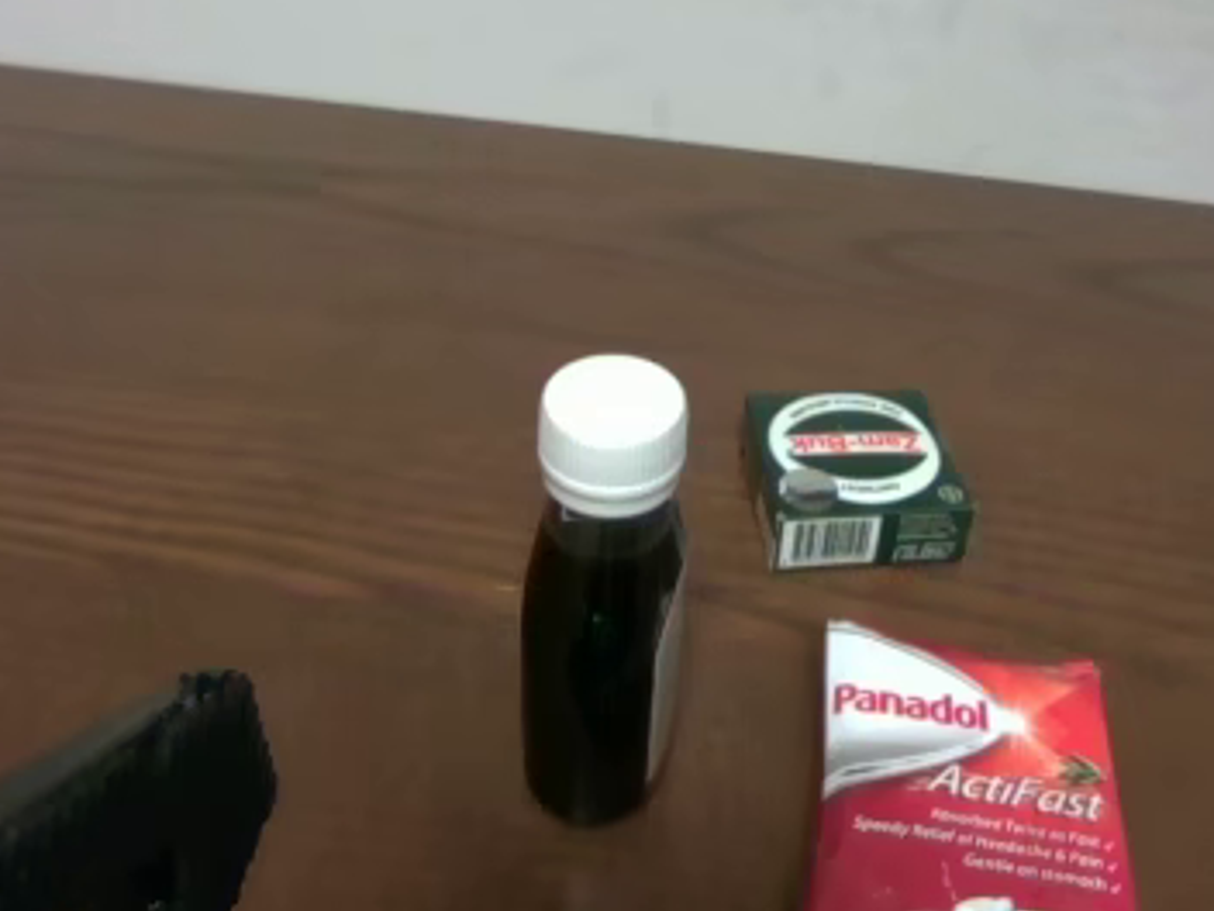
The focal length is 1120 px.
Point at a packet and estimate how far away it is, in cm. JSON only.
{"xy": [974, 854], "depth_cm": 23.4}
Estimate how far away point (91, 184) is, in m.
0.515
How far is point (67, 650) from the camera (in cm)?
29.3
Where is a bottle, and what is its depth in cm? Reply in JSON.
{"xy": [605, 578], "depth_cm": 22.9}
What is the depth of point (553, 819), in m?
0.267
